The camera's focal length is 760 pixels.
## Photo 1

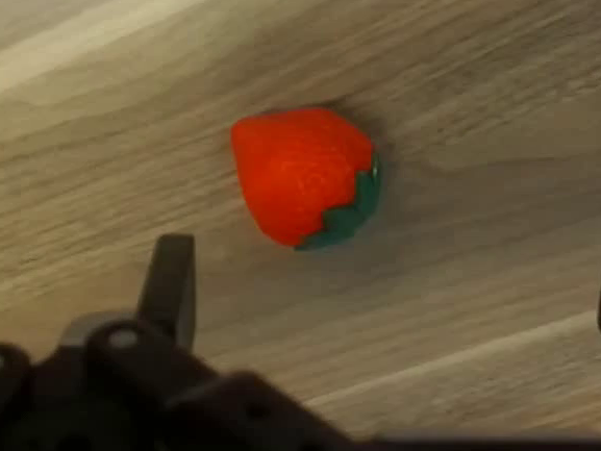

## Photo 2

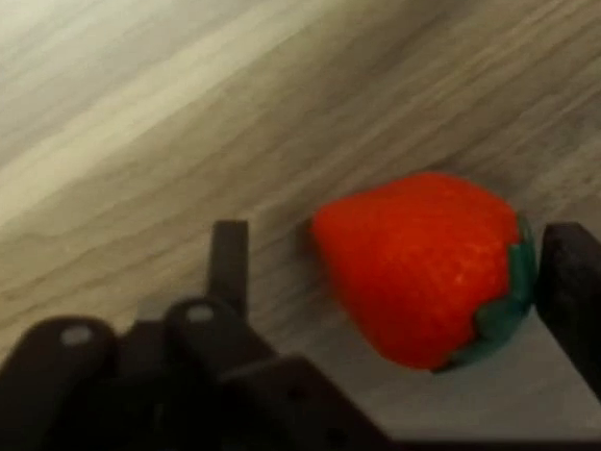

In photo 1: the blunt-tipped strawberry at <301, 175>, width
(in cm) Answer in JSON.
{"answer_cm": 4.2}

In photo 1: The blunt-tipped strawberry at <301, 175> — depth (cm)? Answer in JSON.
{"answer_cm": 21.8}

